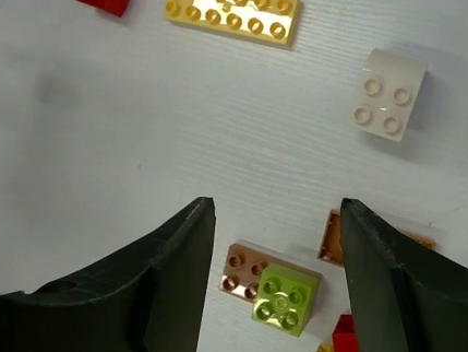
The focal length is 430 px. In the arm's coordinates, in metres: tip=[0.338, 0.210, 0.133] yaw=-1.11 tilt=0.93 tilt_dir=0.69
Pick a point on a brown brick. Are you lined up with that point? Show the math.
Brown brick: at (239, 271)
Spot straight below the gripper: (338, 186)
Error right in the image ≈ -0.065 m
Error up in the image ≈ -0.056 m
Image right, in the arm's axes = (cos(yaw), sin(yaw)) = (cos(-1.11), sin(-1.11)) = (0.445, -0.896)
Image up, in the arm's axes = (-sin(yaw), cos(yaw)) = (0.896, 0.445)
Move = error right × image right + error up × image up = -0.065 × (0.445, -0.896) + (-0.056) × (0.896, 0.445) = (-0.079, 0.033) m
Goal = tip + move = (0.338, 0.210) + (-0.079, 0.033) = (0.259, 0.243) m
Distance to move = √((-0.079)² + 0.033²) = 0.086 m
Lined up (within 0.02 m)? 0.086 ≥ 0.02, so no
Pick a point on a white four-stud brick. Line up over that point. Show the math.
White four-stud brick: at (391, 94)
Spot straight below the gripper: (338, 186)
Error right in the image ≈ 0.036 m
Error up in the image ≈ 0.052 m
Image right, in the arm's axes = (cos(yaw), sin(yaw)) = (cos(-1.11), sin(-1.11)) = (0.445, -0.896)
Image up, in the arm's axes = (-sin(yaw), cos(yaw)) = (0.896, 0.445)
Move = error right × image right + error up × image up = 0.036 × (0.445, -0.896) + 0.052 × (0.896, 0.445) = (0.063, -0.009) m
Goal = tip + move = (0.338, 0.210) + (0.063, -0.009) = (0.401, 0.201) m
Distance to move = √(0.063² + (-0.009)²) = 0.064 m
Lined up before the move (within 0.02 m)? 0.064 ≥ 0.02, so no
